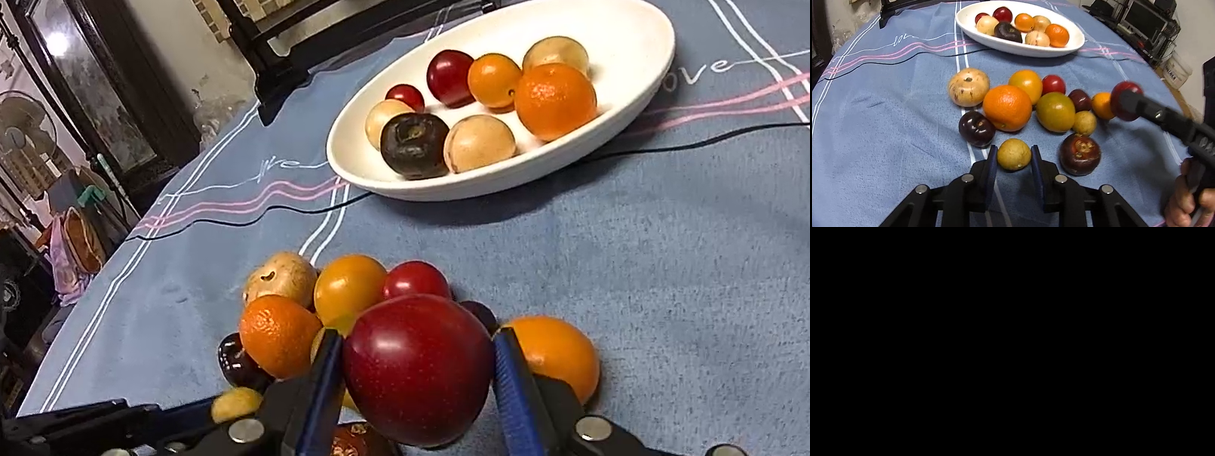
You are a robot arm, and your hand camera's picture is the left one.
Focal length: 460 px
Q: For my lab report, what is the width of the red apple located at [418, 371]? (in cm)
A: About 3.7 cm.
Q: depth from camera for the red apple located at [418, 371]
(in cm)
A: About 10.3 cm.
